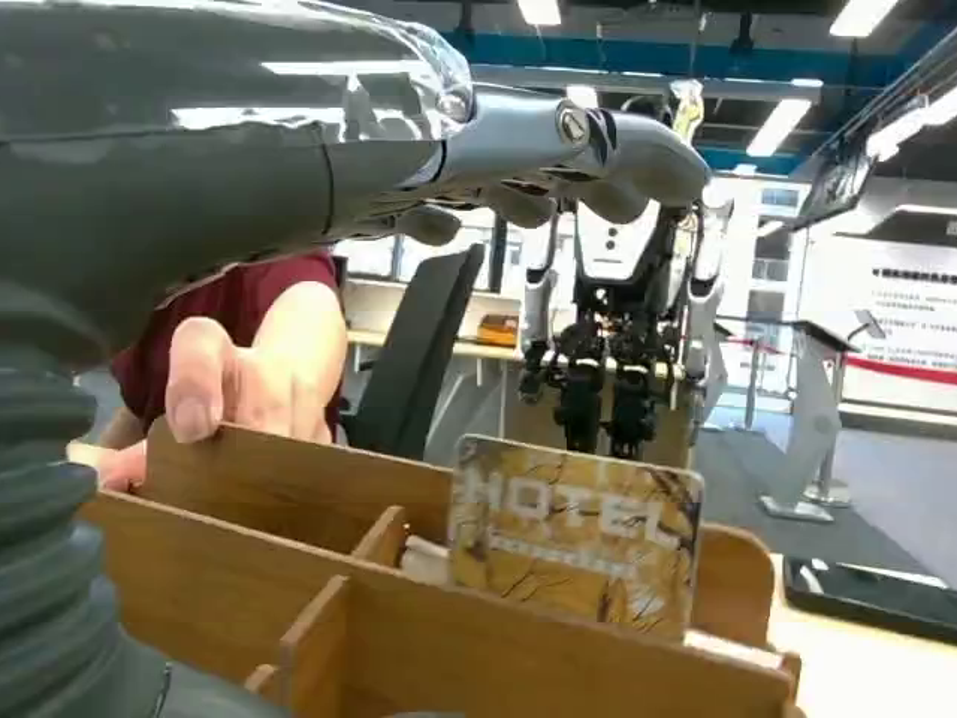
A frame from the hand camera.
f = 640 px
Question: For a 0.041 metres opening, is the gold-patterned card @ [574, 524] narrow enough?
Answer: yes

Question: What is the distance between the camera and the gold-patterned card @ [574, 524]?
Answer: 0.122 metres

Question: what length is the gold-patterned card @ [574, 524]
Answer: 0.047 metres

